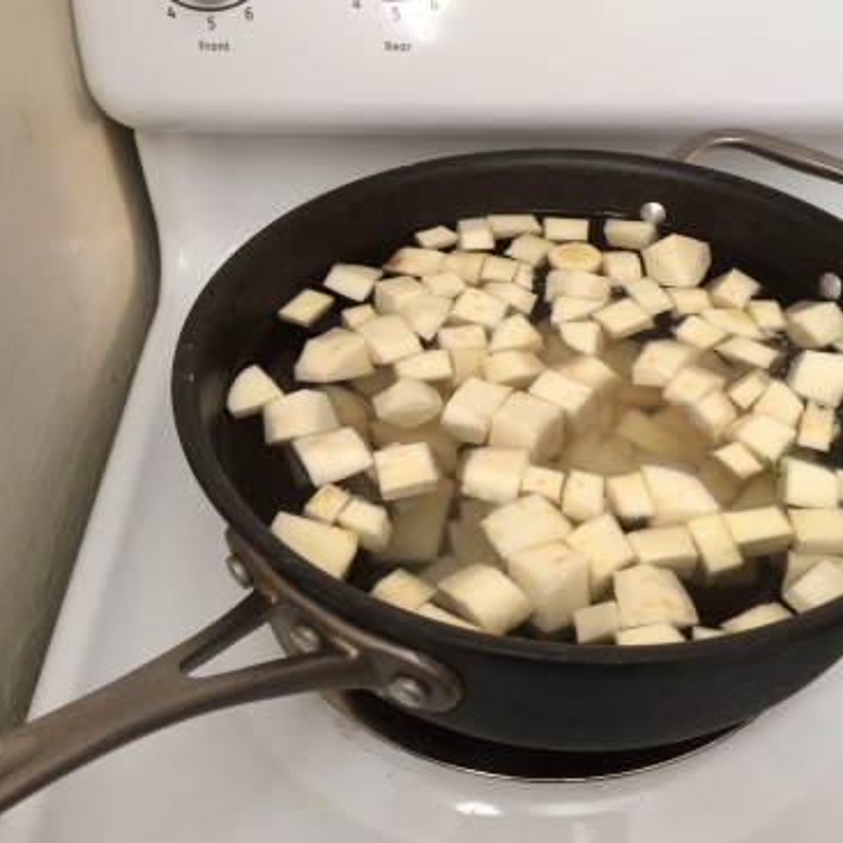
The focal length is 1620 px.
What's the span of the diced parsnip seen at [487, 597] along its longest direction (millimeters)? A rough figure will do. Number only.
35
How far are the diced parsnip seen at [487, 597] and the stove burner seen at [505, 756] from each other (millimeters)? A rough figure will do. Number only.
75
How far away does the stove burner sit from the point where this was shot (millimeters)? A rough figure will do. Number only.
637
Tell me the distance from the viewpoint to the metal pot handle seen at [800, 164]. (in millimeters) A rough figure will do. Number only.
720
